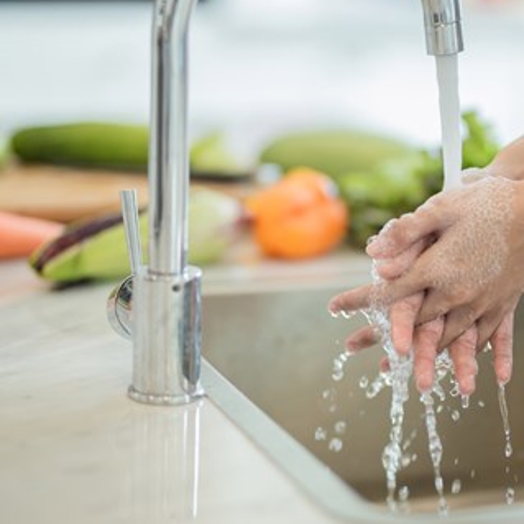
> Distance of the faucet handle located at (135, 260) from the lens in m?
1.5 m
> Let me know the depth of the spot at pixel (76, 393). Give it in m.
1.5 m
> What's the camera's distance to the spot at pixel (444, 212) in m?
1.5 m
